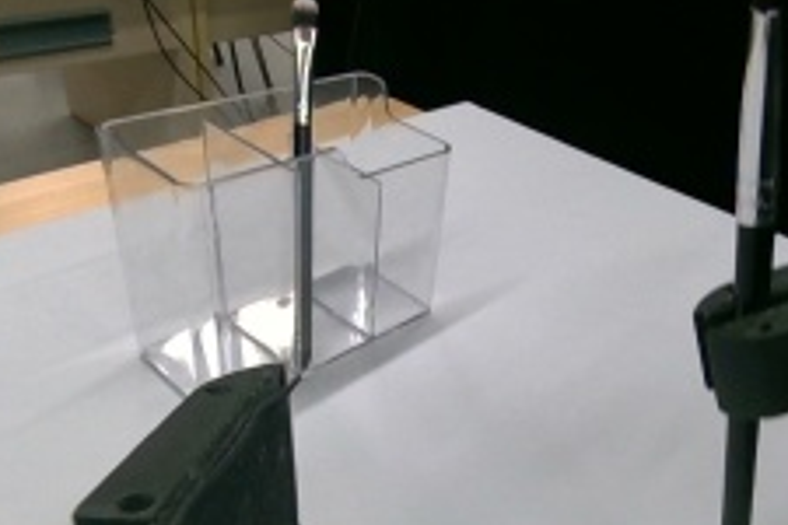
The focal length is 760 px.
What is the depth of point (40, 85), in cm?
205.0
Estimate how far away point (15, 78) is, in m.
2.071
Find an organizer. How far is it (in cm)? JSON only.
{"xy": [197, 236], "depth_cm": 25.3}
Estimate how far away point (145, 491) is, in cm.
7.0
